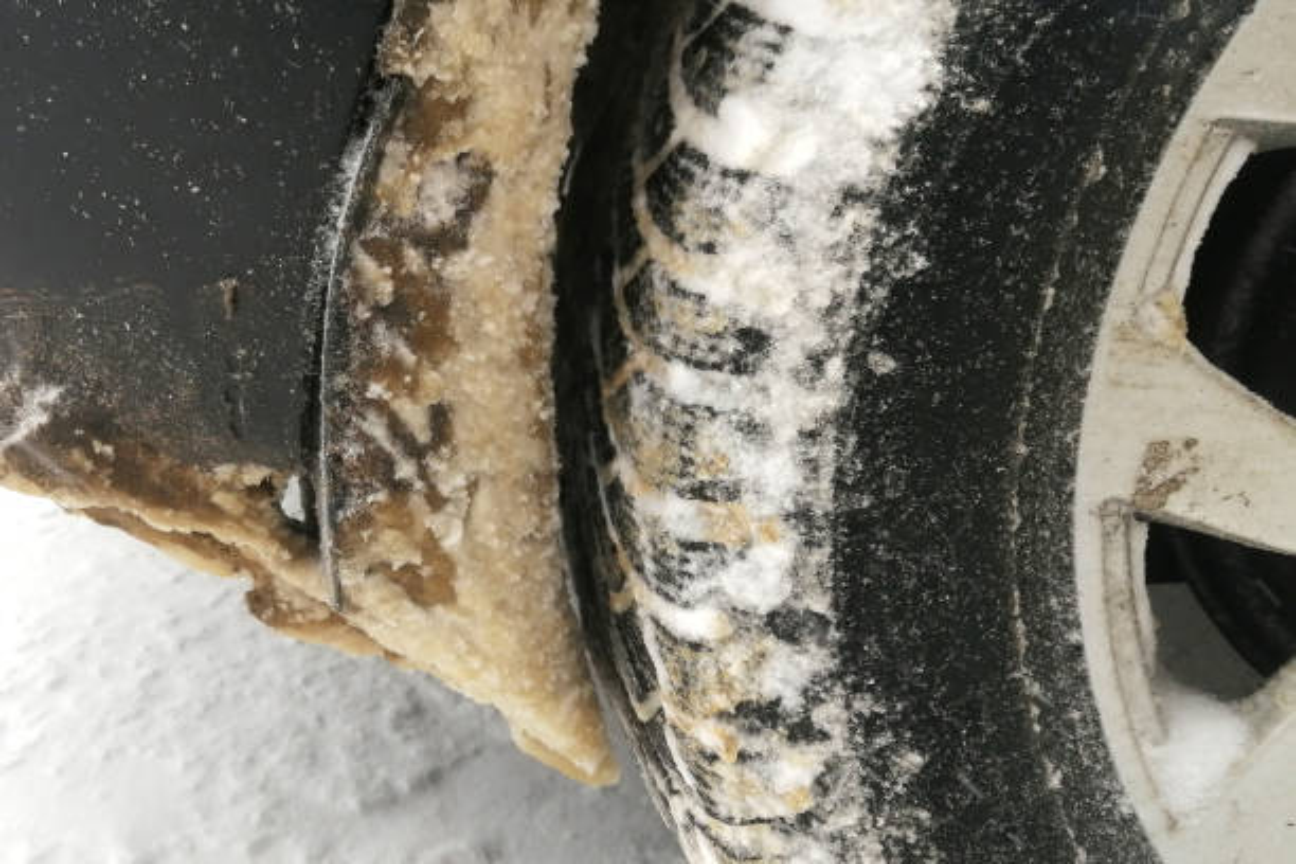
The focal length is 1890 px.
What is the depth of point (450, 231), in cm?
48.8
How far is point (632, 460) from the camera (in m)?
0.513
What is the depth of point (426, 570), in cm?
53.4
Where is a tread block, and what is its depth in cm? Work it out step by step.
Position in the image: (691, 325)
Edges: (625, 286), (759, 365)
Span in pixels = sqrt((759 - 625)^2 + (365 - 286)^2) = 156 px
True span ≈ 4.0 cm
Depth = focal length * true span / span in pixels = 1890 * 4.0 / 156 = 48.5 cm
